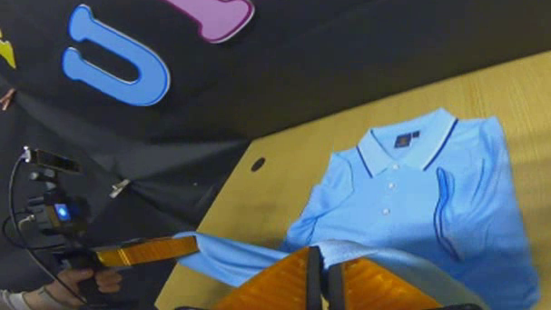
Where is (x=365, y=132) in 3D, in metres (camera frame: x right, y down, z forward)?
(0.177, -0.050, 0.551)

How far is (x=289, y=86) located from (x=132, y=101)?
40.5cm

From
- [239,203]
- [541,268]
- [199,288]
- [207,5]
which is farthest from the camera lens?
[239,203]

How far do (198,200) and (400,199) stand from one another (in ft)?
2.51

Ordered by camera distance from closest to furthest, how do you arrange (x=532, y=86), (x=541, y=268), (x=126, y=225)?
1. (x=541, y=268)
2. (x=532, y=86)
3. (x=126, y=225)

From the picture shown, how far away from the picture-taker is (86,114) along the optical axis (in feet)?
2.34

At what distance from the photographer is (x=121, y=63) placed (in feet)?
1.81

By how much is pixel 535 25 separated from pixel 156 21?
2.120ft

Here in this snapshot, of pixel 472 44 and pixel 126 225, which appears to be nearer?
pixel 472 44

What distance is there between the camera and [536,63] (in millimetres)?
302

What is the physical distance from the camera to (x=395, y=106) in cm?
53.6

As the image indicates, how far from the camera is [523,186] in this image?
23.6 centimetres

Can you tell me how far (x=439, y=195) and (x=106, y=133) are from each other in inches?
34.07

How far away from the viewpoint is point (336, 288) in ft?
0.33

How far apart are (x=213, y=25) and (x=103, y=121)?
20.63 inches

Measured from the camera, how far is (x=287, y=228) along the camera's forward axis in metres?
0.53

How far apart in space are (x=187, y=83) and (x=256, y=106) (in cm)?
17.4

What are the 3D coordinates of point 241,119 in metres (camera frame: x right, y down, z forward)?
(-0.090, -0.101, 0.736)

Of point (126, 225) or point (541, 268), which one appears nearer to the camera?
point (541, 268)

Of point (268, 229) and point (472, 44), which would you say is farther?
point (268, 229)

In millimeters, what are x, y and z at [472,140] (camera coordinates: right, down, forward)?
(263, -18, 324)

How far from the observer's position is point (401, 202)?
0.37 metres

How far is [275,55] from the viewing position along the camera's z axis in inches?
19.94
